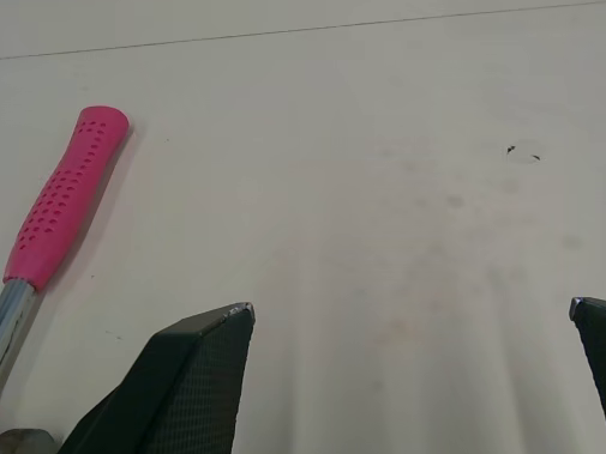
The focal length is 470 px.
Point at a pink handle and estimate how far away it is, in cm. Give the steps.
Pixel: (48, 231)
Edge pixels: (45, 187), (88, 209)
Apparent size = √((88 − 45)² + (209 − 187)²) = 48 px
Physical size ≈ 2.0 cm
Depth = focal length × physical size ÷ apparent size = 470 × 2.0 ÷ 48 = 19.6 cm
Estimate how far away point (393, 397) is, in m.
0.151
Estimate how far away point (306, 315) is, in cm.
17.1
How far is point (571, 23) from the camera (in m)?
0.262
